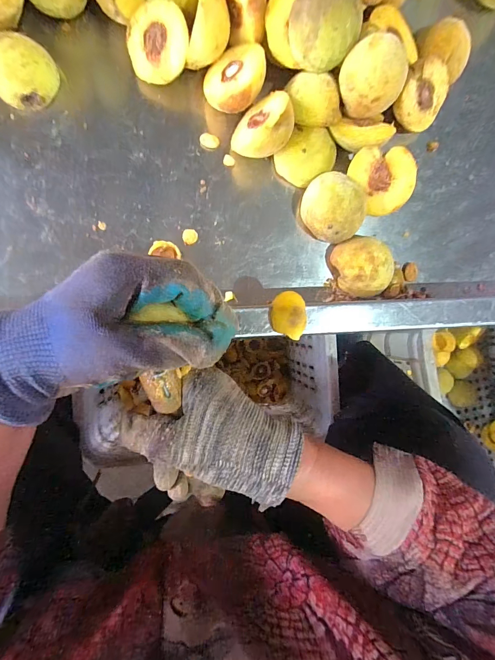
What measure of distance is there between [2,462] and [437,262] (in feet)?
1.346

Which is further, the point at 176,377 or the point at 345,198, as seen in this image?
the point at 345,198

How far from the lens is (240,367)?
63.3 centimetres

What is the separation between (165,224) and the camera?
1.031 ft

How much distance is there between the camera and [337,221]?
301mm

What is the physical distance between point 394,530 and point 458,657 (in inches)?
2.47

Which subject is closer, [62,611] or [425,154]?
[62,611]

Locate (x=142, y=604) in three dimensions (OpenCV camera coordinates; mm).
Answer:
(-66, 172, 205)

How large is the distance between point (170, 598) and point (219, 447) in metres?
0.115

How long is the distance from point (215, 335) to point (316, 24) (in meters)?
0.266

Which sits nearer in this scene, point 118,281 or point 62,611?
point 118,281

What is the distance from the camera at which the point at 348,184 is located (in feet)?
0.983

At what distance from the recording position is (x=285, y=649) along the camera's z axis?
0.195 metres

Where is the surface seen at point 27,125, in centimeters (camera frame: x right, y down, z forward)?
(-20.1, -18.7, 29.9)

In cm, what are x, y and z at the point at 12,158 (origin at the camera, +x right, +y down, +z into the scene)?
(-21.3, -15.6, 29.8)

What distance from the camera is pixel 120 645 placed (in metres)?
0.179

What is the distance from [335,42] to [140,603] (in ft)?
1.413

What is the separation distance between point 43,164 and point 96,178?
0.156 feet

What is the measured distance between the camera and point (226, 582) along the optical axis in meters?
0.243

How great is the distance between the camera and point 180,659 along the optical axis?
0.183 metres

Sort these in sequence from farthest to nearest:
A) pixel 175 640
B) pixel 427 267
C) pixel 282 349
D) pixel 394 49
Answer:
pixel 282 349 > pixel 427 267 > pixel 394 49 > pixel 175 640

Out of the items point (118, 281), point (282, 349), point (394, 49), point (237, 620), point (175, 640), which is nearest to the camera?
point (118, 281)

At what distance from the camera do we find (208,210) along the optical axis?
319 mm
